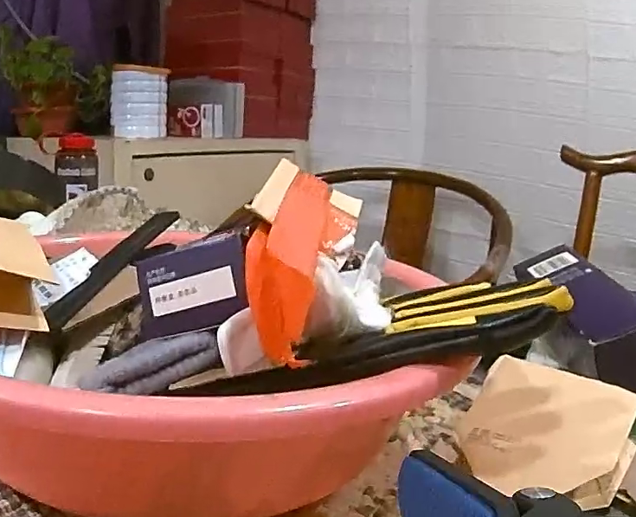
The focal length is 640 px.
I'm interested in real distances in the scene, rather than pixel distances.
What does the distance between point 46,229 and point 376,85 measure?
1.288m

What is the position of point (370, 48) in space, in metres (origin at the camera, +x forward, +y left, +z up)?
(1.707, -0.158, 0.570)

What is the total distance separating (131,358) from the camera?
0.296 m

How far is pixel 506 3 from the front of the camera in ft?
4.813

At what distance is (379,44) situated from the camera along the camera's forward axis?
66.56 inches

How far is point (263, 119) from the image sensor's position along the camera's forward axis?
1623 millimetres

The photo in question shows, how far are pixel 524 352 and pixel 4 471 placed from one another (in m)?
0.424

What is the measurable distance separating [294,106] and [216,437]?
5.242ft

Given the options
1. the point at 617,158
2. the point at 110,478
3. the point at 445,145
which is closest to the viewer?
the point at 110,478

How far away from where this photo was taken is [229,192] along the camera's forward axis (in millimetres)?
1510

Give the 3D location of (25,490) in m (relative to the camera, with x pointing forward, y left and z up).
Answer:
(0.272, 0.137, -0.111)

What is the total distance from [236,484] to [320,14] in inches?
66.89

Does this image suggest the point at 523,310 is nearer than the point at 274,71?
Yes

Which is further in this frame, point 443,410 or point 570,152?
point 570,152

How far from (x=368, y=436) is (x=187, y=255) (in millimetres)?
126

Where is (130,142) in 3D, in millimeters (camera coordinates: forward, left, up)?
(1251, 371, 237)

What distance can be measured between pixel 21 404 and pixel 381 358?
0.150 m

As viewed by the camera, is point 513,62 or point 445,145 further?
point 445,145

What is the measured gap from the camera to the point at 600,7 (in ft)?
4.343

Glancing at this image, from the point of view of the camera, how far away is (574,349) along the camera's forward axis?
454 millimetres

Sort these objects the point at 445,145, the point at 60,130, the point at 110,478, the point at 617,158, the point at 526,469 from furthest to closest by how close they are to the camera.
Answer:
the point at 445,145
the point at 60,130
the point at 617,158
the point at 526,469
the point at 110,478

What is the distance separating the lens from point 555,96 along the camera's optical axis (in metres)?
1.430

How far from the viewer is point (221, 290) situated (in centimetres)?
31.3
